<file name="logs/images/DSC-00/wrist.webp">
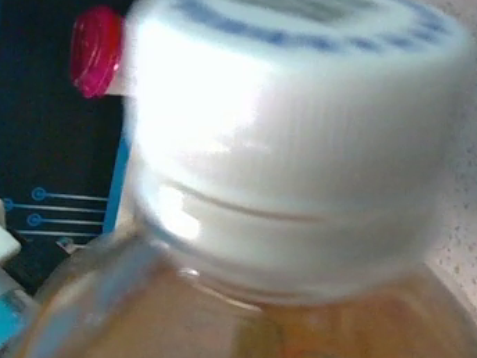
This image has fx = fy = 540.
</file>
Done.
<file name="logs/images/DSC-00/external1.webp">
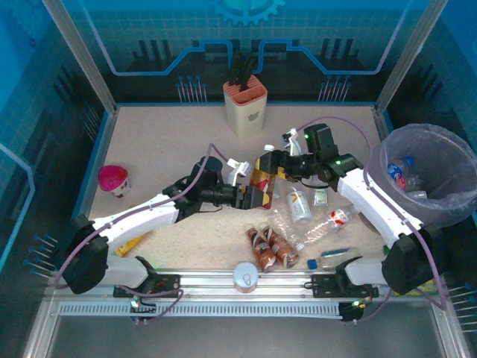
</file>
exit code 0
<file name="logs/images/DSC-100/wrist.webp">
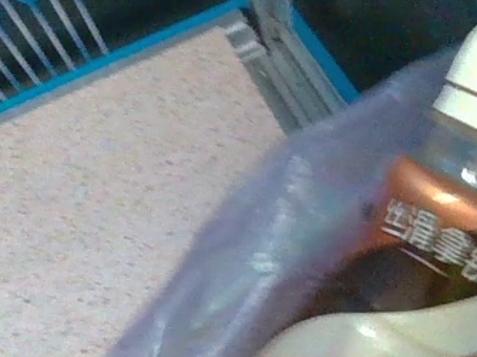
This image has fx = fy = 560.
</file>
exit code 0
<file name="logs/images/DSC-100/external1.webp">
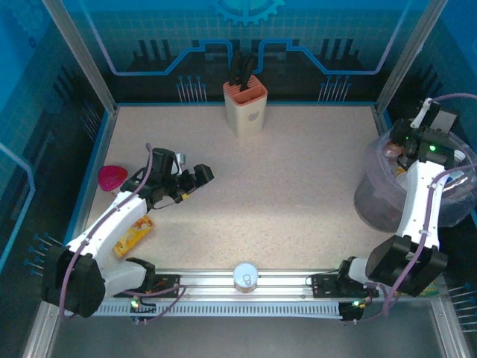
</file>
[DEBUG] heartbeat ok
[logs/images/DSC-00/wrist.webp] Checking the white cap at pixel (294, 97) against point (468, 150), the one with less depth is the white cap at pixel (294, 97).
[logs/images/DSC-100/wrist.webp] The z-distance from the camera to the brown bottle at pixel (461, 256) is 0.09 metres.
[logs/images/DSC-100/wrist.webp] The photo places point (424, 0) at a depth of 0.32 metres.
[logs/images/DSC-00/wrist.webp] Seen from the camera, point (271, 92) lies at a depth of 0.07 metres.
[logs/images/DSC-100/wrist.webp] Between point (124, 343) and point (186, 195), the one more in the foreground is point (124, 343).
